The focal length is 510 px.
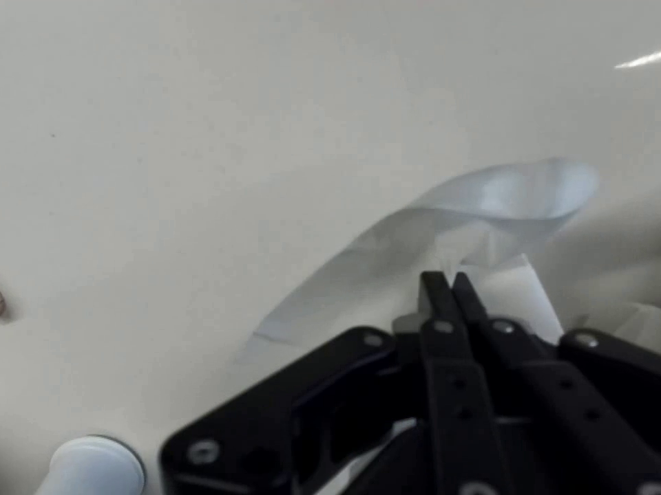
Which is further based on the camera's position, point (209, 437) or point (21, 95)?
point (21, 95)

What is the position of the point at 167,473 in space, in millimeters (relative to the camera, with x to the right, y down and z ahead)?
(-25, 35, 80)

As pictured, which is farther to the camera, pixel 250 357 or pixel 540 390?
pixel 250 357

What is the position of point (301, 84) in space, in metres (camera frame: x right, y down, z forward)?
(-0.012, -0.070, 0.217)

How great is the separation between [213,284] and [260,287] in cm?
2.3

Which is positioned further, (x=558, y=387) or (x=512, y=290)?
(x=512, y=290)

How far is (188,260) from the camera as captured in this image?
0.798 ft

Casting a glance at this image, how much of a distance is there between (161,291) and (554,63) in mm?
204

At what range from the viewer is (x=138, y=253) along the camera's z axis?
0.24m

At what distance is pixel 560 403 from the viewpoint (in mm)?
90

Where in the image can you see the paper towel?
[346,292]

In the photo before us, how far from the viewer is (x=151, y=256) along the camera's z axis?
0.802 ft

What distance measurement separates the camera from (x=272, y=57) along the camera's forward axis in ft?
0.71

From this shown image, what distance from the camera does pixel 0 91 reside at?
0.757 ft

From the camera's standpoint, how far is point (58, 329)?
0.853ft

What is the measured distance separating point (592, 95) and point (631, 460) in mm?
176

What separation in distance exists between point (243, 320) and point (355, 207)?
0.259ft

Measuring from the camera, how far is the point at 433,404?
9.0cm
